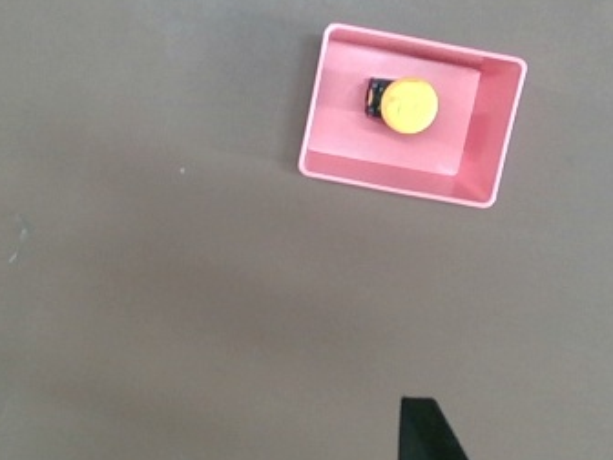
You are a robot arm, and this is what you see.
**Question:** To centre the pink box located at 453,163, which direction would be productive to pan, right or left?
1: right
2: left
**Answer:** 1

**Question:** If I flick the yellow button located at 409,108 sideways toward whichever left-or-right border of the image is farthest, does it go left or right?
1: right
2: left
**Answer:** 2

